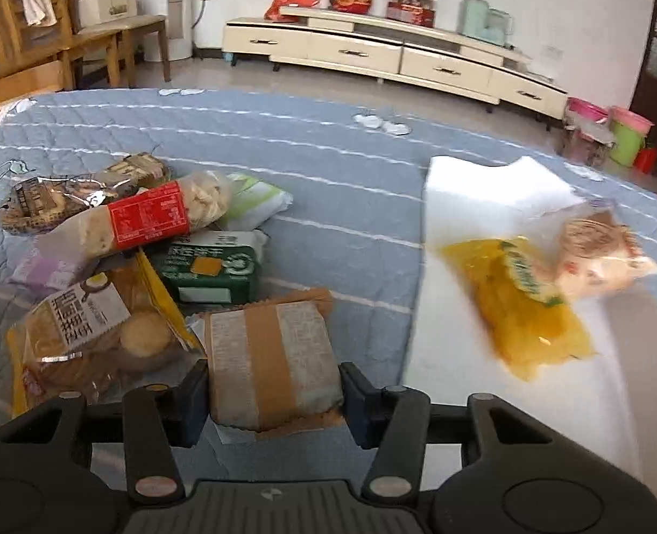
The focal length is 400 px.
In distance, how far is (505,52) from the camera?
187.1 cm

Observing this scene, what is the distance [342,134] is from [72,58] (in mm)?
1851

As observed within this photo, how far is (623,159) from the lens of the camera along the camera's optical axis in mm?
1855

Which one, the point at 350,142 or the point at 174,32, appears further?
the point at 174,32

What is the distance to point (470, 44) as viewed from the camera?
1.902 metres

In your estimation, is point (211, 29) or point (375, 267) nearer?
point (375, 267)

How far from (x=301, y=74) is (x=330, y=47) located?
10.38 inches

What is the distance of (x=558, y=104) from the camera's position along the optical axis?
1942 millimetres

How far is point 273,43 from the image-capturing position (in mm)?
2177

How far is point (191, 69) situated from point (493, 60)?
183.0 cm

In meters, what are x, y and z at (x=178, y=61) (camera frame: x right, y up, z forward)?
(-0.987, 1.431, 2.375)

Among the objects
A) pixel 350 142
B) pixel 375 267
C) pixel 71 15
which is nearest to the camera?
pixel 375 267

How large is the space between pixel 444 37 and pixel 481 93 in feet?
1.259

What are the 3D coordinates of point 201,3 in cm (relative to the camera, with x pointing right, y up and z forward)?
(-80.2, 180.5, 221.3)

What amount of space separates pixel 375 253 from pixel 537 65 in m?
2.424

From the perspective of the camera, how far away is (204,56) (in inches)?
97.77

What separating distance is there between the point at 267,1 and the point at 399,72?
970mm

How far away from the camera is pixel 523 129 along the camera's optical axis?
2.058 m

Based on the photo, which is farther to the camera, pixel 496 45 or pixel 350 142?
pixel 496 45

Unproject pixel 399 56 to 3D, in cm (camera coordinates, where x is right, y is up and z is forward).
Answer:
(42.6, 119.3, 205.7)

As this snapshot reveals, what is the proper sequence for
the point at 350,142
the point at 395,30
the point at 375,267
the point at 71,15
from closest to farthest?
the point at 375,267
the point at 350,142
the point at 71,15
the point at 395,30

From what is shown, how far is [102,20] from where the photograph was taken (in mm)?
1594

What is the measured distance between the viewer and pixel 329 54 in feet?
7.053
